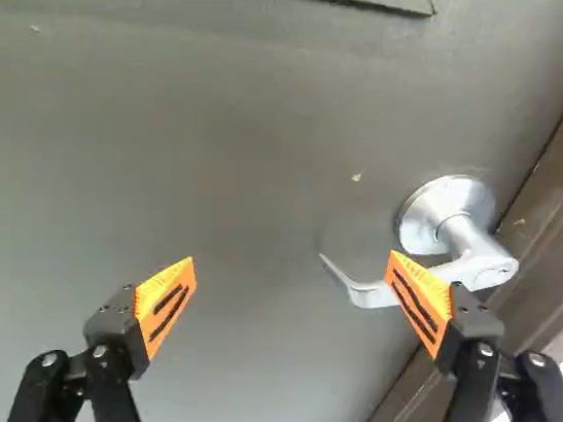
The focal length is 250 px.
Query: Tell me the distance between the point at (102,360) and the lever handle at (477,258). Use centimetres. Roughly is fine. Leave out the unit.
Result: 22
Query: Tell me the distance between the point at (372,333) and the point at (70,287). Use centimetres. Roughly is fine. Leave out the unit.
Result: 35
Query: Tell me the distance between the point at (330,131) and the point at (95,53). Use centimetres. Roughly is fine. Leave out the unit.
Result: 17
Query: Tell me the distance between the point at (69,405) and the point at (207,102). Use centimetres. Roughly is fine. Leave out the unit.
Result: 18
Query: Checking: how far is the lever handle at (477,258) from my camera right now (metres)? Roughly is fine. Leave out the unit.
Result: 0.16
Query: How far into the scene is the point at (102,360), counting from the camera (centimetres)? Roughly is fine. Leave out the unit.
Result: 10
